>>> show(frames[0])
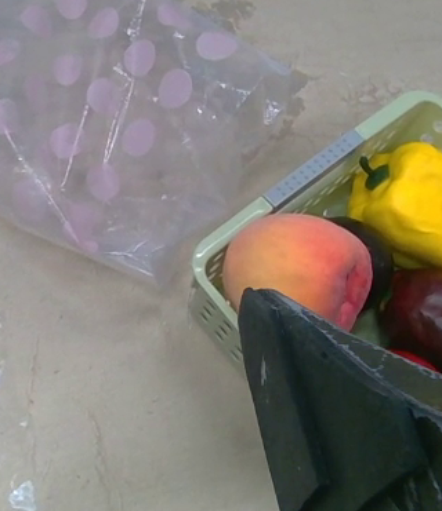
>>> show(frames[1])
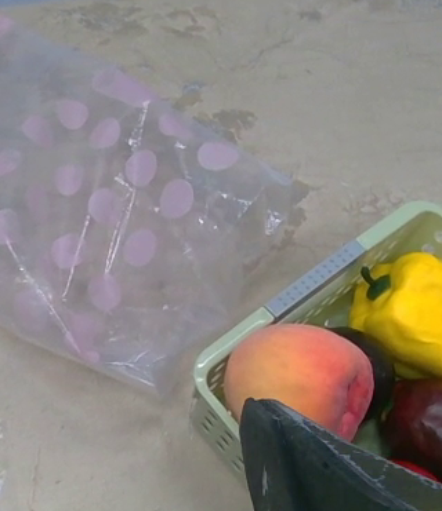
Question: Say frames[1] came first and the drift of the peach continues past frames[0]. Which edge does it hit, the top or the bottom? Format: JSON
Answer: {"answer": "the top"}

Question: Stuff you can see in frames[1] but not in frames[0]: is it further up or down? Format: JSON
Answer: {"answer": "up"}

